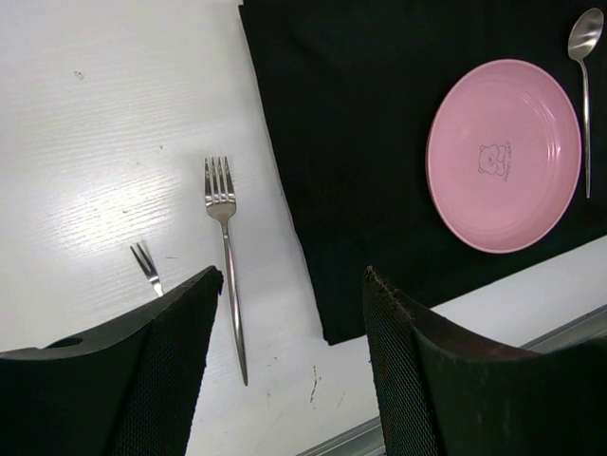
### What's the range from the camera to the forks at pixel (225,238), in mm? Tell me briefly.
From where the picture was taken, the forks at pixel (225,238) is about 343 mm away.

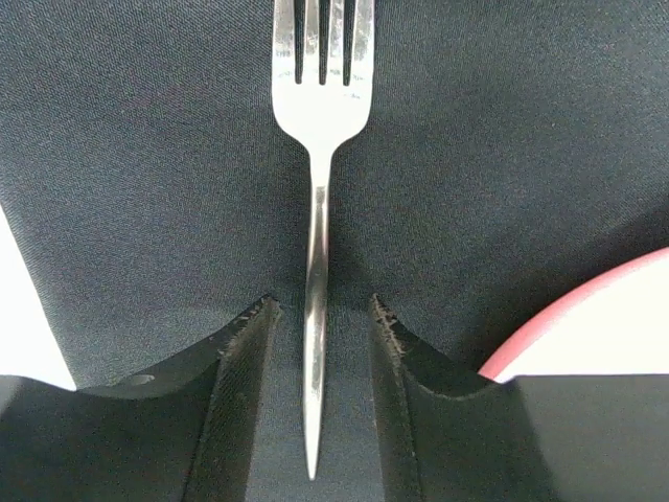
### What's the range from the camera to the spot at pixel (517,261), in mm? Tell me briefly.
From where the picture was taken, the spot at pixel (517,261) is about 136 mm away.

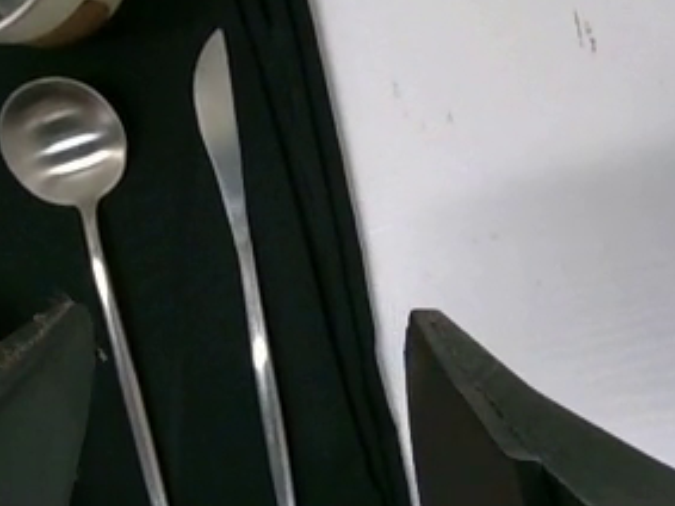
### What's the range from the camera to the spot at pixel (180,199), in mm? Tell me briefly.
From where the picture was taken, the spot at pixel (180,199) is about 360 mm away.

